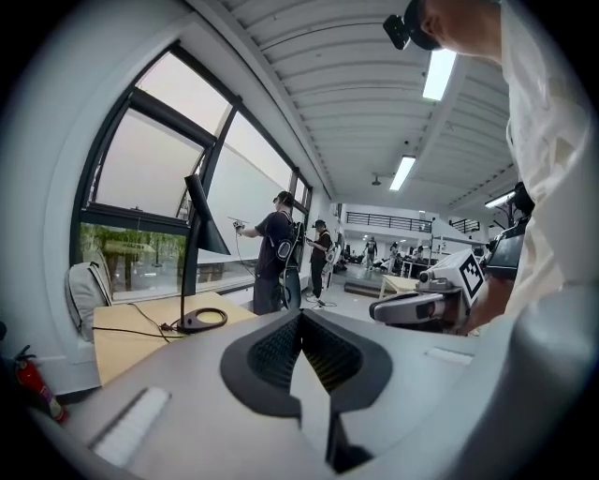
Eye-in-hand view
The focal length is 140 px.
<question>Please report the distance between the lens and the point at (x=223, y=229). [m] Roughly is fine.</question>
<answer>1.44 metres, roughly.</answer>
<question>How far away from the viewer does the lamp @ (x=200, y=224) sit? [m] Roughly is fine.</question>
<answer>Around 0.42 metres.</answer>
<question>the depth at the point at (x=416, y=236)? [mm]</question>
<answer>Estimated at 3790 millimetres.</answer>
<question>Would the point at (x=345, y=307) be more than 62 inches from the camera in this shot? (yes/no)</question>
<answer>yes</answer>
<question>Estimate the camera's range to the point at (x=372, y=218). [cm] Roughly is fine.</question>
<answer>It's about 431 centimetres away.</answer>
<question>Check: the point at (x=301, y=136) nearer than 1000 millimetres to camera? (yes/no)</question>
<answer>no</answer>
